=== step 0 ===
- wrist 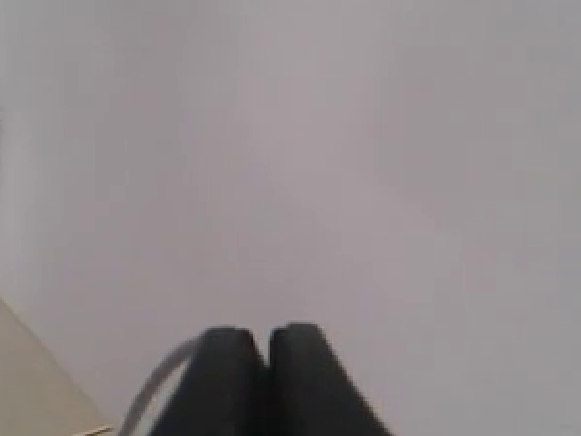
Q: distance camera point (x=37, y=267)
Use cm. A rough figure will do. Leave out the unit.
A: 123
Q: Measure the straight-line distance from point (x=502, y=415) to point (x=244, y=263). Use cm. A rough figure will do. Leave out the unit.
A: 30
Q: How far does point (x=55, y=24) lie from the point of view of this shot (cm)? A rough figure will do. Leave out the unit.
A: 112
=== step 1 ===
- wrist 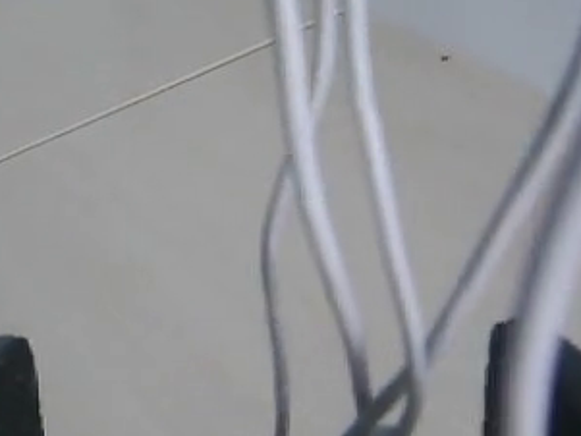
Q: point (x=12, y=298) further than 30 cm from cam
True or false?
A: True.
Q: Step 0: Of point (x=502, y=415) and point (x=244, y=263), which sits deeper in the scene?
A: point (x=244, y=263)
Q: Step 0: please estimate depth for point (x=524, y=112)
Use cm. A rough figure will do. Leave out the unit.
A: 64
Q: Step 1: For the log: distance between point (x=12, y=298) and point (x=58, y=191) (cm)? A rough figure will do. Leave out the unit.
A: 10
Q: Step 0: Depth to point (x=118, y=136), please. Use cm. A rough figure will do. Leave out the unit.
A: 104
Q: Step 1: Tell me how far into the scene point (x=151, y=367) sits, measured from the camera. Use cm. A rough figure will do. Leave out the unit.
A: 52
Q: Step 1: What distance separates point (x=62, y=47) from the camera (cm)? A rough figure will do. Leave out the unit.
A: 80
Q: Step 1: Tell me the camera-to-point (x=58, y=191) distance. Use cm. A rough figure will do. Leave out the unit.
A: 65
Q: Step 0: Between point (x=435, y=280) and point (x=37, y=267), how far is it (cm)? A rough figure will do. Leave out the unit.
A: 67
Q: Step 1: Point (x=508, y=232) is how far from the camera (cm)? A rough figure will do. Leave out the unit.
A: 60
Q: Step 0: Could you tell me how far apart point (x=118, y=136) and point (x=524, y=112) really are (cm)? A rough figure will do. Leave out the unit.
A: 53
